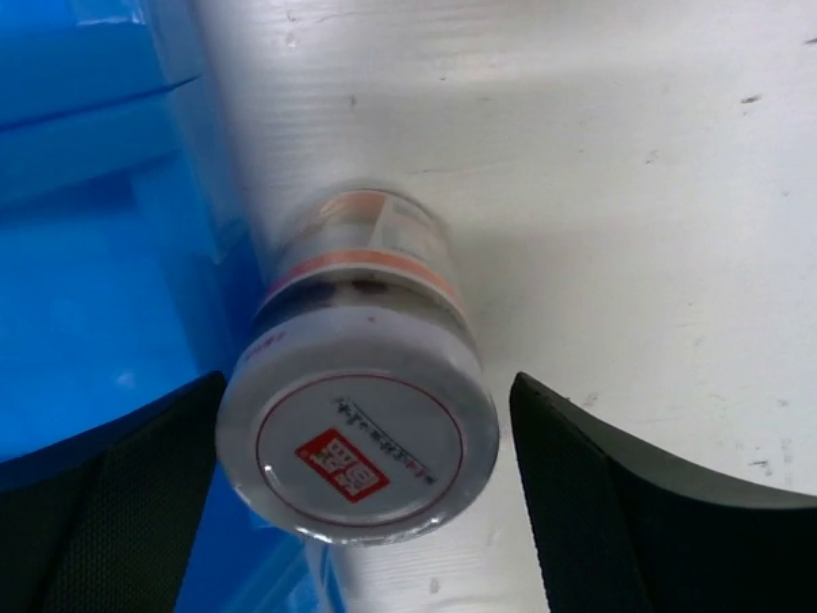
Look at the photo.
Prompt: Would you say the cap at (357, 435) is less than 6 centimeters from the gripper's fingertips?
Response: yes

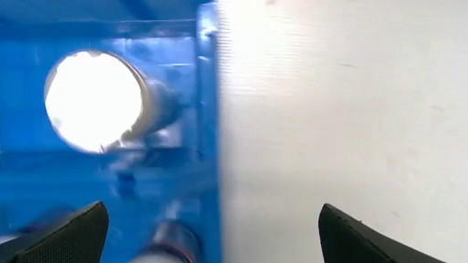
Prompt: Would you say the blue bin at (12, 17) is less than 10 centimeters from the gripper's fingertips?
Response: no

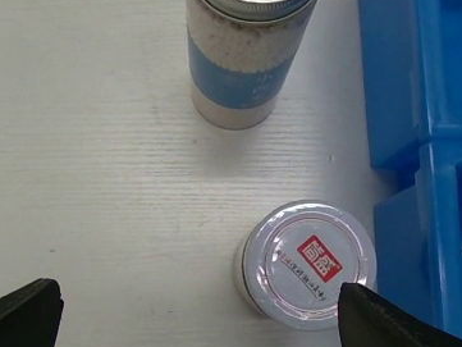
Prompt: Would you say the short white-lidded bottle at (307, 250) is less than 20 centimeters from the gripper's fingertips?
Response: yes

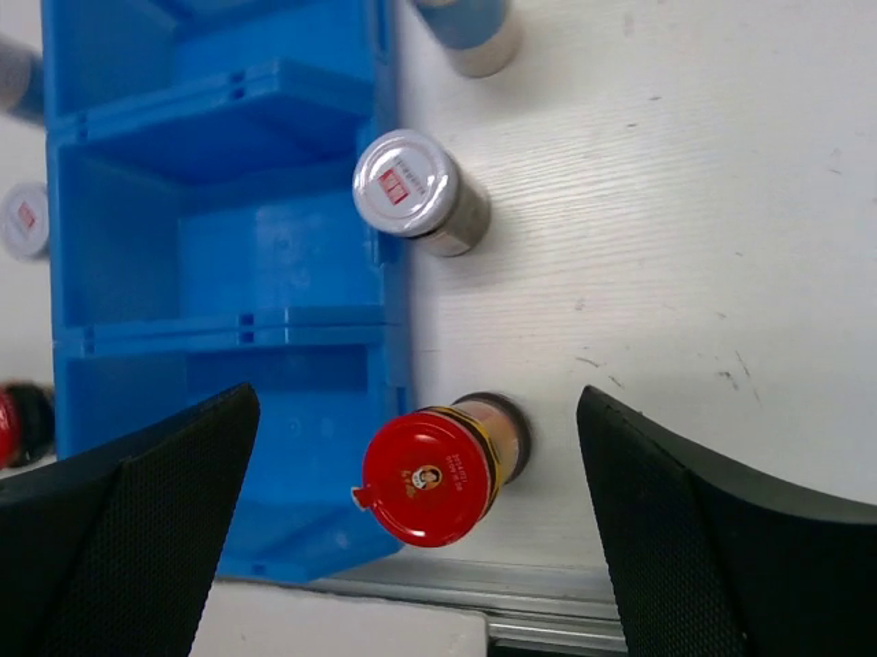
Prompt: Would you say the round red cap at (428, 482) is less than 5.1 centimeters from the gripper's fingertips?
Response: no

